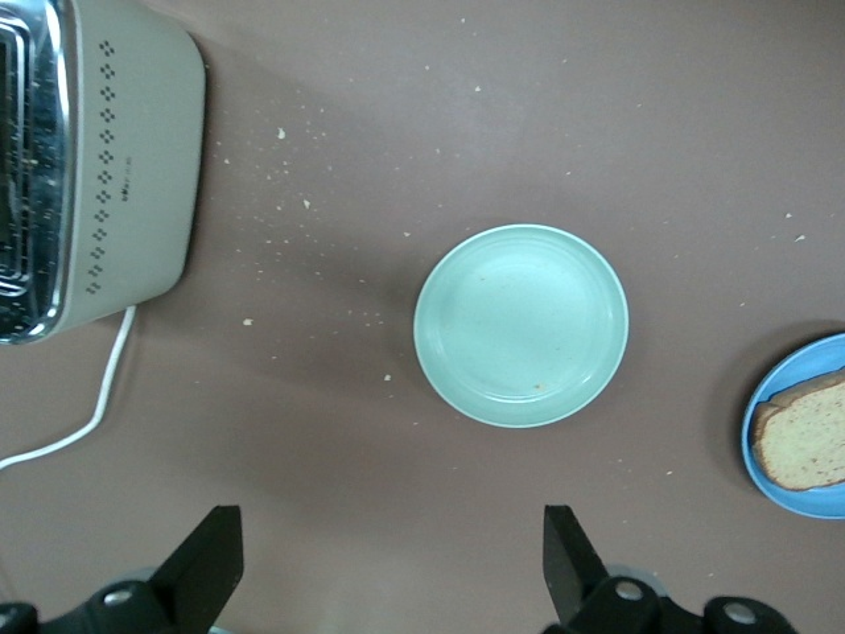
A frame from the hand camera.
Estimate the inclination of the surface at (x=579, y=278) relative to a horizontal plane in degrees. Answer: 15
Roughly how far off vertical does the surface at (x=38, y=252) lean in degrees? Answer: 84
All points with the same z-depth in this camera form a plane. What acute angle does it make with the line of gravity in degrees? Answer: 75
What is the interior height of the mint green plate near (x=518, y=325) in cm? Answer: 1.7
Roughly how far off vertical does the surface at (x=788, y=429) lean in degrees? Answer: 86
